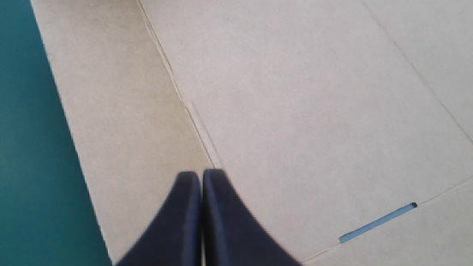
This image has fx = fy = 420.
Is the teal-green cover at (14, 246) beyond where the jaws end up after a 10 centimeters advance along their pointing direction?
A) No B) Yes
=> B
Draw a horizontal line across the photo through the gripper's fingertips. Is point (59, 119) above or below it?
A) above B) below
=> A
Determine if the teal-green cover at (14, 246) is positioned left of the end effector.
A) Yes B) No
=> A
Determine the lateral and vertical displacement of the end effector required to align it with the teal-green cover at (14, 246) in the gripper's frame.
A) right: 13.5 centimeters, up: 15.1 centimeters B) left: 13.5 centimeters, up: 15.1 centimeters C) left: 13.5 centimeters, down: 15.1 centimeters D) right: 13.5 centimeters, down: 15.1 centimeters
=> C
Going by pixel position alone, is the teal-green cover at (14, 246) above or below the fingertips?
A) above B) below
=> B
